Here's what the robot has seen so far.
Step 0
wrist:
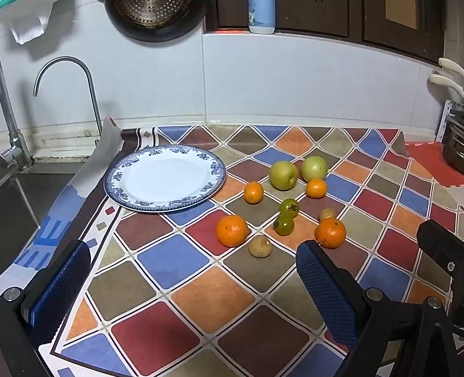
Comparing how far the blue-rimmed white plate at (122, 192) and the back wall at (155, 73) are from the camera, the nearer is the blue-rimmed white plate.
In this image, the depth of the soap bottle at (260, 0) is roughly 41 centimeters.
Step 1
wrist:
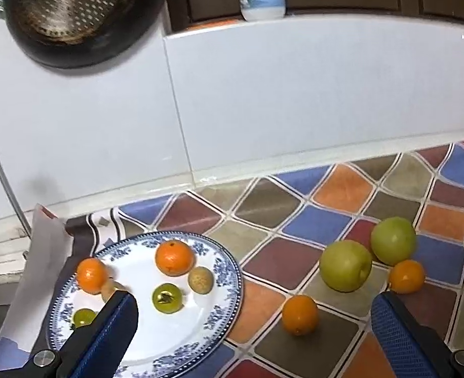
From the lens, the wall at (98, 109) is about 38 centimeters away.
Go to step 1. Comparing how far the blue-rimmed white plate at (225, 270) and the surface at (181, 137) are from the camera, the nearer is the blue-rimmed white plate at (225, 270).
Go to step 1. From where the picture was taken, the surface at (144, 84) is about 37 centimeters away.
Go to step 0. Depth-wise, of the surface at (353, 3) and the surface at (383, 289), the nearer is the surface at (383, 289).
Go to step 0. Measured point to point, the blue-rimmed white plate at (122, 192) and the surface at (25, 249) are 20 centimeters apart.
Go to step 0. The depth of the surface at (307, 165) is 43 centimeters.
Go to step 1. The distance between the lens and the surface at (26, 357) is 25 centimeters.
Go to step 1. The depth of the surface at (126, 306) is 10 centimeters.
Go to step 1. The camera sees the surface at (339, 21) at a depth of 35 centimeters.
